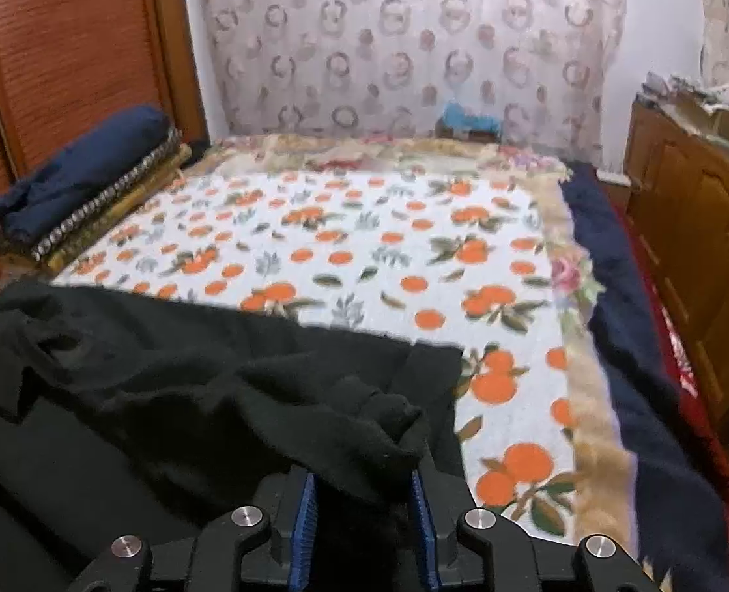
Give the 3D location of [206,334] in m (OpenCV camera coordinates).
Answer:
(-0.110, 0.025, 0.266)

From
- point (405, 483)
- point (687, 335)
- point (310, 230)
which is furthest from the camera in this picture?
point (687, 335)

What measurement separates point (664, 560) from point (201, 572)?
50.7 cm

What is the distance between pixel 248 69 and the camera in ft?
6.685

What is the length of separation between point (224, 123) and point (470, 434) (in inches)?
101.65

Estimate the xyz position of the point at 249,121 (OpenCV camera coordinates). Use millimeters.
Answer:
(-696, -1092, 2253)

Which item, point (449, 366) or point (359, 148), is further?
point (359, 148)

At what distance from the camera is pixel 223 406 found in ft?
0.390

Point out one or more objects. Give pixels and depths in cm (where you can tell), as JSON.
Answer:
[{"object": "bed", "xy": [371, 245], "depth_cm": 35.1}, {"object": "garment", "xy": [189, 388]}]

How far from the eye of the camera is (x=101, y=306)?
304 millimetres

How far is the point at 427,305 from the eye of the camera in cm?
28.1

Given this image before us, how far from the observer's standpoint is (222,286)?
0.319 metres

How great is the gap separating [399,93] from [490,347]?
82.04 inches

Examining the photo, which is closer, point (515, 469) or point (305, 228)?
point (515, 469)

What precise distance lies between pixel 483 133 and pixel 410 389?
1901 mm

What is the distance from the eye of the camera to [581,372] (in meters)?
0.553

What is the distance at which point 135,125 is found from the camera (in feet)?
1.498

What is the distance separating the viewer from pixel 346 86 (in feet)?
6.611
